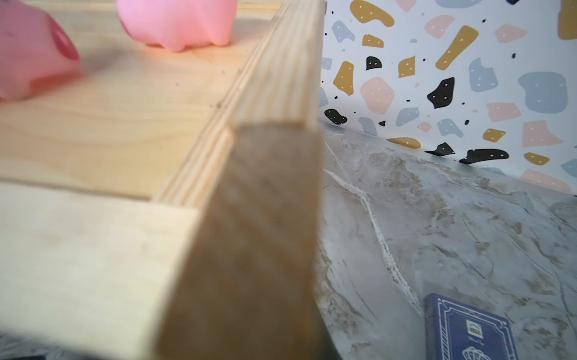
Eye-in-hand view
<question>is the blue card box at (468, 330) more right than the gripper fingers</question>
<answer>yes</answer>
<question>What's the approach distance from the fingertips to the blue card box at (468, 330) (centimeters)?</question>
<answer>around 4.0 cm</answer>
